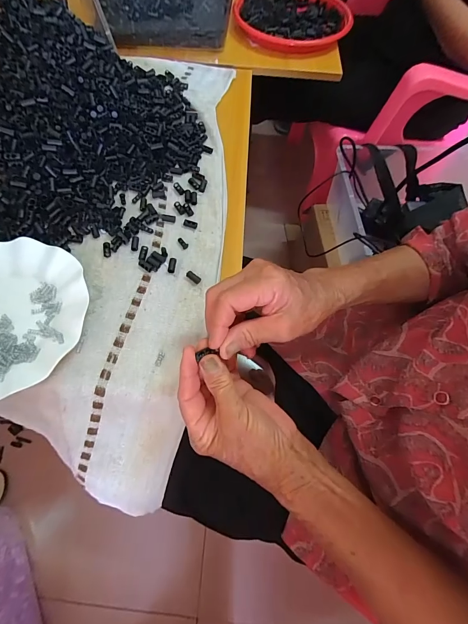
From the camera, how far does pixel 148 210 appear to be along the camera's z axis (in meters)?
0.417

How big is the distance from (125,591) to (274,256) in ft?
2.870

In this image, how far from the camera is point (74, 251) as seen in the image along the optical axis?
38.7 centimetres

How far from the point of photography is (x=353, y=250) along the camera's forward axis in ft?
2.346

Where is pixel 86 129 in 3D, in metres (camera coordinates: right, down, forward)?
(-0.210, -0.261, 0.415)

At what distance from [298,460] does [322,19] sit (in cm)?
83.0

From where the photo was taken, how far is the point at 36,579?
0.659 metres

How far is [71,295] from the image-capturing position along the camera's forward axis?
353 millimetres

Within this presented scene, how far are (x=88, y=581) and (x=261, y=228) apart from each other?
962mm

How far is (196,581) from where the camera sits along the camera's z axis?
27.96 inches

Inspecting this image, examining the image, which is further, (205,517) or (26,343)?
(205,517)

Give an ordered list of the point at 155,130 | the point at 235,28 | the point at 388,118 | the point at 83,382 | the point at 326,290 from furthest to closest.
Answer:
the point at 388,118
the point at 235,28
the point at 155,130
the point at 83,382
the point at 326,290

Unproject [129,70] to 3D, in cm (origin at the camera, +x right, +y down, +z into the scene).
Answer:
(-16.8, -38.6, 46.4)

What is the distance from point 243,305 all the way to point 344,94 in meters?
0.865

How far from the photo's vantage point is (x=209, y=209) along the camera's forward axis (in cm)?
43.7

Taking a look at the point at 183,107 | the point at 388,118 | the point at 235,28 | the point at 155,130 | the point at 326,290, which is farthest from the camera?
the point at 388,118

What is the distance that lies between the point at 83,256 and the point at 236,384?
0.246 meters

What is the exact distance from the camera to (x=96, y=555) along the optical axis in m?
0.703

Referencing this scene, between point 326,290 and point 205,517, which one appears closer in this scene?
point 326,290

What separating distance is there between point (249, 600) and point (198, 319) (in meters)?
0.657

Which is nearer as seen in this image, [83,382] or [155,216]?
[83,382]

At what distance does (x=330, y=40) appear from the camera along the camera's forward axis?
1.922 ft

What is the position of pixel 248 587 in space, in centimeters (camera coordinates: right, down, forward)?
(2.2, 55.6, 72.0)
